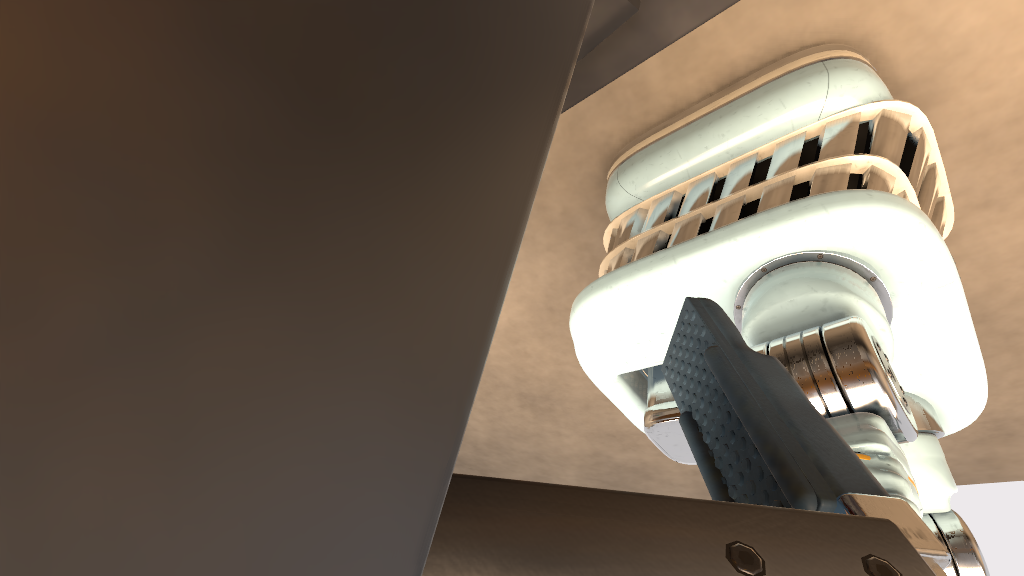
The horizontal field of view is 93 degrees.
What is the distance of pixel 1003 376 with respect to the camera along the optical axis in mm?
1265

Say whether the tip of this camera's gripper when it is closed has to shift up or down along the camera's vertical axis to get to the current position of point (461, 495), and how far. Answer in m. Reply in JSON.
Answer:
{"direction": "down", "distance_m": 0.018}

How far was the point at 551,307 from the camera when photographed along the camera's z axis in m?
1.437

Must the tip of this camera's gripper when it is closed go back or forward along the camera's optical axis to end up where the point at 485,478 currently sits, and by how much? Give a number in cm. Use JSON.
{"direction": "back", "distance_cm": 8.8}

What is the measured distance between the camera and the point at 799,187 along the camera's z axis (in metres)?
0.710

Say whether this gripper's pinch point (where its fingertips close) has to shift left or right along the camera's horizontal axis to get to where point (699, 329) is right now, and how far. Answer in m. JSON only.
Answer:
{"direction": "right", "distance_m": 0.048}

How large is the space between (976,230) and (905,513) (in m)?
1.289

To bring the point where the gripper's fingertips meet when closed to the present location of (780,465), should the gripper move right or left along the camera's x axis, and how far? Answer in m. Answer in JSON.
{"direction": "right", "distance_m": 0.046}

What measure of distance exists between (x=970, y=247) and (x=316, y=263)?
1406mm

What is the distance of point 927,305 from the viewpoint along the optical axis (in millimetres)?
572

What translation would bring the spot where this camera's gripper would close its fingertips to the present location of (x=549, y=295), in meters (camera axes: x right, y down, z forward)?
(0.103, 0.013, 1.249)

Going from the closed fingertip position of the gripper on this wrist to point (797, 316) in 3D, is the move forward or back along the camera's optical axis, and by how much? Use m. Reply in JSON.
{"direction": "forward", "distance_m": 0.350}

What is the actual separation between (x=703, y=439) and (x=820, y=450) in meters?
0.035

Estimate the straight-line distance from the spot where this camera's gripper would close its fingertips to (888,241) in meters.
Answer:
0.549

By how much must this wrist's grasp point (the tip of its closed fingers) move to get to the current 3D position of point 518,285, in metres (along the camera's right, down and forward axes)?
(0.015, -0.016, 1.247)

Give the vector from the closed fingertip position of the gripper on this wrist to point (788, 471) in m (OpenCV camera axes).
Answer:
(0.047, 0.025, -0.063)

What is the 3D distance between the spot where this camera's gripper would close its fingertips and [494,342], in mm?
1473

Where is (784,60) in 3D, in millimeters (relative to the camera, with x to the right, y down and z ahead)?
(462, -386, 831)

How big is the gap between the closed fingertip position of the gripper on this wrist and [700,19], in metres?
0.110

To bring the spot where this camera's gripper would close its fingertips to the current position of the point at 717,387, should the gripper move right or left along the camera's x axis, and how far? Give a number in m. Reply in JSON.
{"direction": "right", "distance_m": 0.048}
